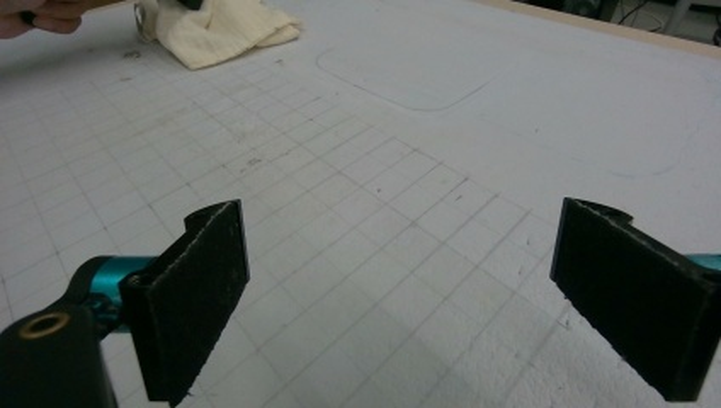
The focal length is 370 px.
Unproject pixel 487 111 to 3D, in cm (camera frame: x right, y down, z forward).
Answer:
(9.1, -6.6, 26.3)

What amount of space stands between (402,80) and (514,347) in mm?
224

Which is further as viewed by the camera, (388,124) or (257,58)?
(257,58)

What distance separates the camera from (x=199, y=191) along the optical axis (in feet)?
0.711

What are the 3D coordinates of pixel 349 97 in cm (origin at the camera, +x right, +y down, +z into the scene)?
(-0.8, -8.1, 28.5)

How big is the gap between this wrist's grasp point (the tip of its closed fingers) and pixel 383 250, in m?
0.069

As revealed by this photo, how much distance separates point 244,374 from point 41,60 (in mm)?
411

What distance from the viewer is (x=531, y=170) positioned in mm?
216

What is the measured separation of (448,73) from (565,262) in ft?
0.804

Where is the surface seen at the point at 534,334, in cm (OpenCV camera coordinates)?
(7.0, 5.2, 14.7)

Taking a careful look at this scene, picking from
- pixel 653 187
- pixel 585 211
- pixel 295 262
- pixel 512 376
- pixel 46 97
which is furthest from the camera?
pixel 46 97

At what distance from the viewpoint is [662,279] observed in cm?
6.6

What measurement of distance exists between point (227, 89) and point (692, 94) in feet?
1.159

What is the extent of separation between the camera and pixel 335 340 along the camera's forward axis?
5.86 inches

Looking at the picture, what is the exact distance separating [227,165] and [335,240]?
0.314 ft

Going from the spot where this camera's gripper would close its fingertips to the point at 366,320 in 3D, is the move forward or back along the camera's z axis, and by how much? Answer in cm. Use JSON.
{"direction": "forward", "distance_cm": 4.2}

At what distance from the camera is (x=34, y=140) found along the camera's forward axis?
0.870 ft

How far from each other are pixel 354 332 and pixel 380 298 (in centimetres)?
1.9

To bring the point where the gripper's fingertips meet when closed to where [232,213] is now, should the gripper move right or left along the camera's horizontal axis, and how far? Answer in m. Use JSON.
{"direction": "left", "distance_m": 0.042}

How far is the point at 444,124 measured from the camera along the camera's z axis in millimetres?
253

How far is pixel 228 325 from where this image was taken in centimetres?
15.6

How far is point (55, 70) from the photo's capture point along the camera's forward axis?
0.348 metres

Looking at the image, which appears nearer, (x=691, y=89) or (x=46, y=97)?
(x=691, y=89)

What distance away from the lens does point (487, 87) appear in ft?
0.939

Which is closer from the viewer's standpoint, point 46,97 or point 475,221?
point 475,221

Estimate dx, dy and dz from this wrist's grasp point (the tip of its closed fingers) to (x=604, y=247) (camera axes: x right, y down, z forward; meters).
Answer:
(0.044, 0.003, -0.032)

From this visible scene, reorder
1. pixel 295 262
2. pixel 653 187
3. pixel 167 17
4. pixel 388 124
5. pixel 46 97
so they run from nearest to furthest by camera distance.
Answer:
pixel 295 262, pixel 653 187, pixel 388 124, pixel 46 97, pixel 167 17
